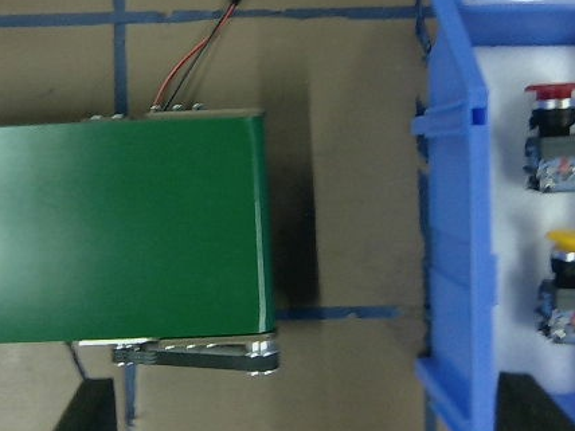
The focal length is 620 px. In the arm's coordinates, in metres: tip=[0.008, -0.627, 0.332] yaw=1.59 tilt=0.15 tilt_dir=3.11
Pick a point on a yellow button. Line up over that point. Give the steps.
Yellow button: pixel (574, 241)
Spot straight below the gripper: (275, 269)
Error right in the image ≈ 0.205 m
Error up in the image ≈ 0.015 m
Image right, in the arm's axes = (cos(yaw), sin(yaw)) = (cos(1.59), sin(1.59)) = (-0.019, 1.000)
Image up, in the arm's axes = (-sin(yaw), cos(yaw)) = (-1.000, -0.019)
Move = error right × image right + error up × image up = 0.205 × (-0.019, 1.000) + 0.015 × (-1.000, -0.019) = (-0.019, 0.205) m
New position = tip + move = (0.008, -0.627) + (-0.019, 0.205) = (-0.011, -0.422) m
Distance to move = √((-0.019)² + 0.205²) = 0.206 m
Lined up before moving (within 0.02 m)? 0.206 ≥ 0.02, so no
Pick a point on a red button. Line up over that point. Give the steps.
Red button: pixel (552, 91)
Spot straight below the gripper: (275, 269)
Error right in the image ≈ 0.193 m
Error up in the image ≈ 0.118 m
Image right, in the arm's axes = (cos(yaw), sin(yaw)) = (cos(1.59), sin(1.59)) = (-0.019, 1.000)
Image up, in the arm's axes = (-sin(yaw), cos(yaw)) = (-1.000, -0.019)
Move = error right × image right + error up × image up = 0.193 × (-0.019, 1.000) + 0.118 × (-1.000, -0.019) = (-0.122, 0.191) m
New position = tip + move = (0.008, -0.627) + (-0.122, 0.191) = (-0.114, -0.436) m
Distance to move = √((-0.122)² + 0.191²) = 0.227 m
Lined up before moving (within 0.02 m)? 0.227 ≥ 0.02, so no
